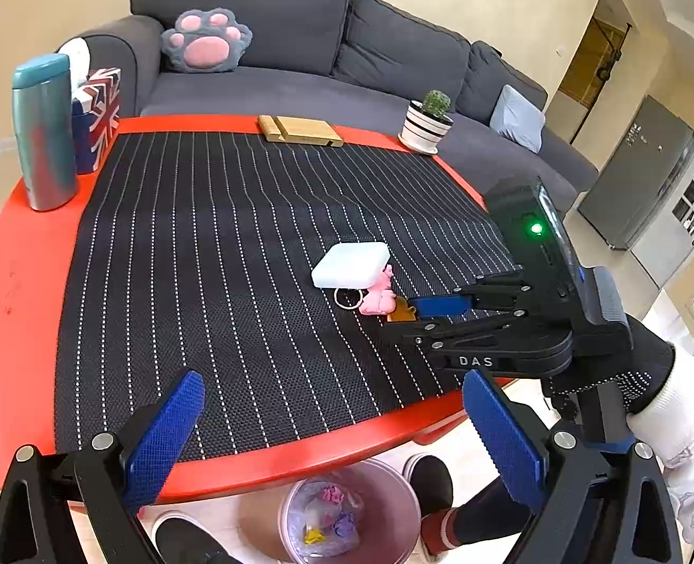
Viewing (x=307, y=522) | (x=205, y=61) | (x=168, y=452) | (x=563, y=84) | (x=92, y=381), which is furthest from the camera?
(x=563, y=84)

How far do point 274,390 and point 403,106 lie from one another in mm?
1164

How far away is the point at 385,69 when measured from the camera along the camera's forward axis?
1086 millimetres

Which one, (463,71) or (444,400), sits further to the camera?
(463,71)

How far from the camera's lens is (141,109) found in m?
0.512

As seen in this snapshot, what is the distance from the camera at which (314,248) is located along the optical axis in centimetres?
30.9

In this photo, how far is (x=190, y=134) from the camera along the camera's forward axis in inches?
15.60

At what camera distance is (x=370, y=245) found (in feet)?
0.920

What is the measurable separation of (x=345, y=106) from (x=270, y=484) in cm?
89.4

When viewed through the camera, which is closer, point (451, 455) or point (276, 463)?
point (276, 463)

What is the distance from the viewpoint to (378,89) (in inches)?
44.80

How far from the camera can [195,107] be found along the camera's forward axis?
55.3 cm

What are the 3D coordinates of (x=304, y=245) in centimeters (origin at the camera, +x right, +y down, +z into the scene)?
(-4.0, -3.4, 30.7)

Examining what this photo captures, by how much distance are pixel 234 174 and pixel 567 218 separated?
3.032 meters

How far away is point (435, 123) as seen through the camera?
21.70 inches

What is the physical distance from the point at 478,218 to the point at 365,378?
36.9 cm

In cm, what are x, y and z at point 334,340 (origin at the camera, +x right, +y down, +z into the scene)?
(-1.0, 4.5, 24.6)
